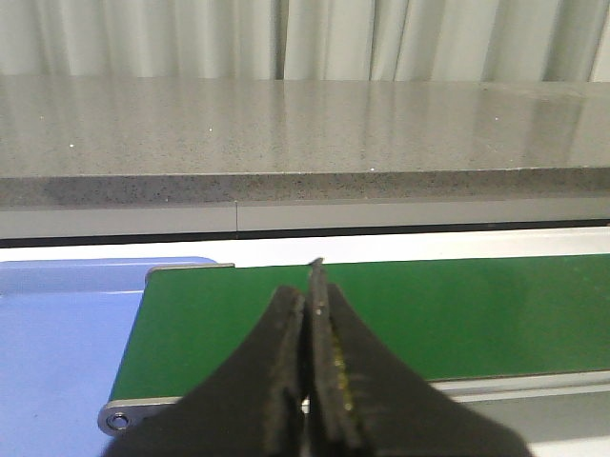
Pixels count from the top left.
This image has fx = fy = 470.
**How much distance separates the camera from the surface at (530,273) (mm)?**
approximately 435 millimeters

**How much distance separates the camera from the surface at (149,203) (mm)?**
approximately 583 millimeters

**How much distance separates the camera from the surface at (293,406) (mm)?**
approximately 79 millimeters

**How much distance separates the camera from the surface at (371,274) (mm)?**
approximately 432 millimeters

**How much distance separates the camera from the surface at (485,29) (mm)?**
approximately 1132 millimeters

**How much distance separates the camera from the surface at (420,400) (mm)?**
approximately 66 millimeters

